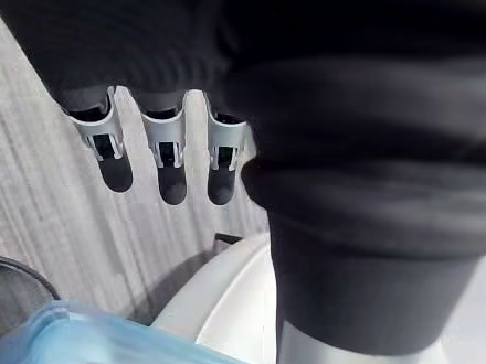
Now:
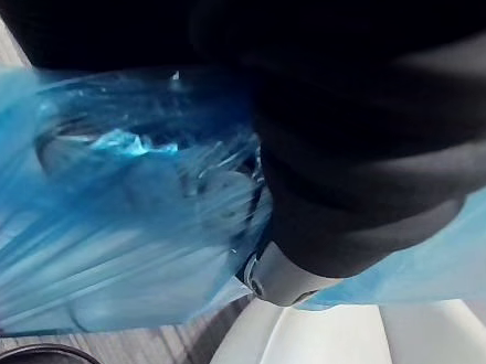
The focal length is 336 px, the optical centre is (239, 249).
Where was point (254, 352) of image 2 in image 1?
[215, 293]
